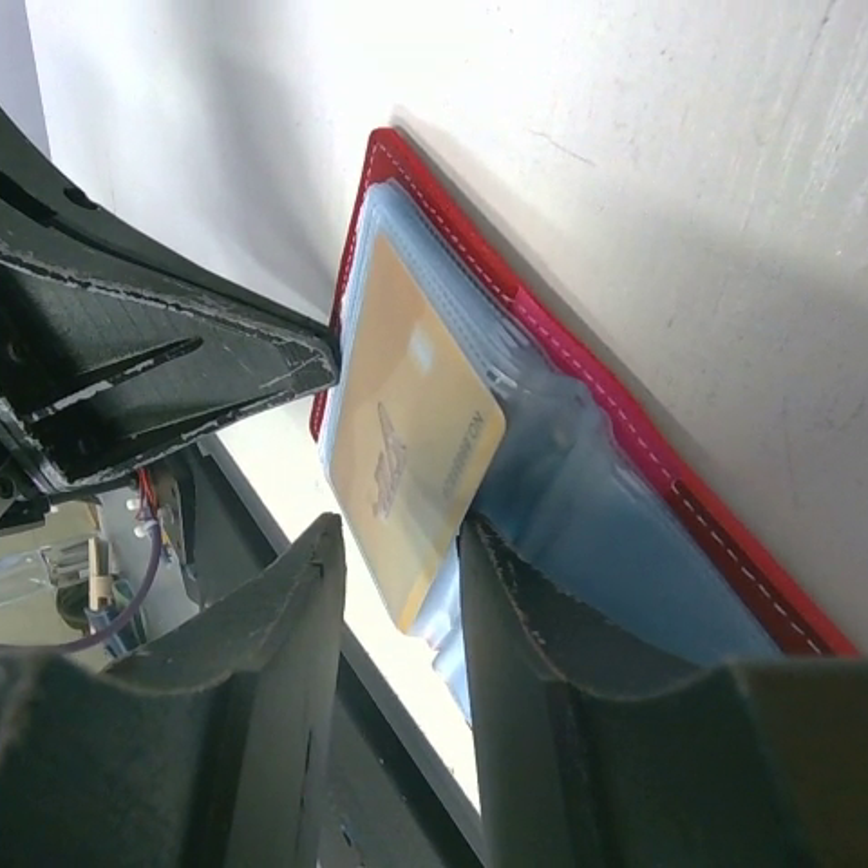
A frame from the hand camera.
lateral move to align with the blue sleeve near (588, 525) - right: 3 centimeters
